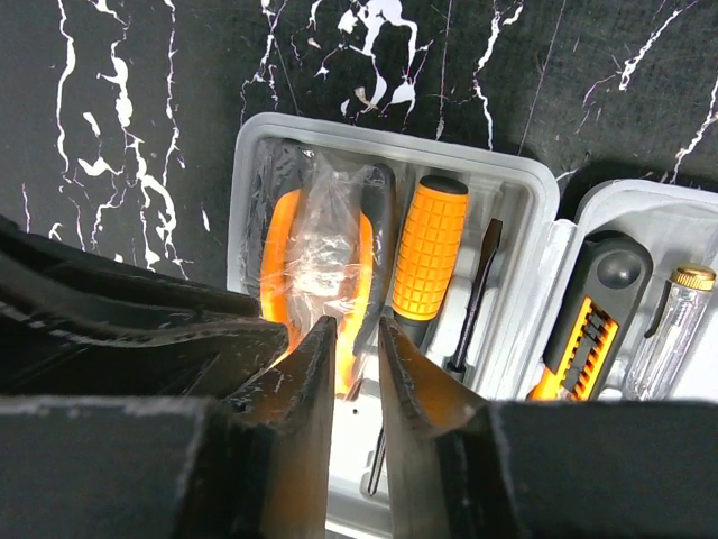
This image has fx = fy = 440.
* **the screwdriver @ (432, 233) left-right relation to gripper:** right
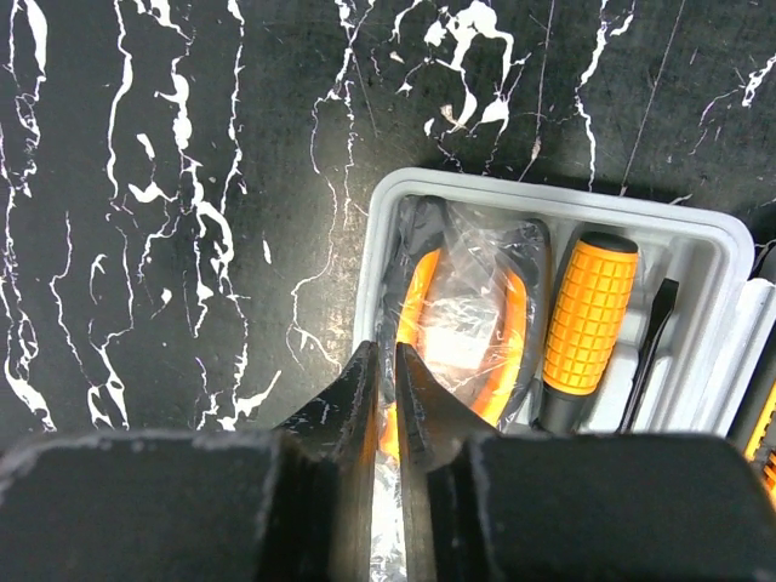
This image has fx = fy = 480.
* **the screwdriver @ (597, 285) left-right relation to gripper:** right
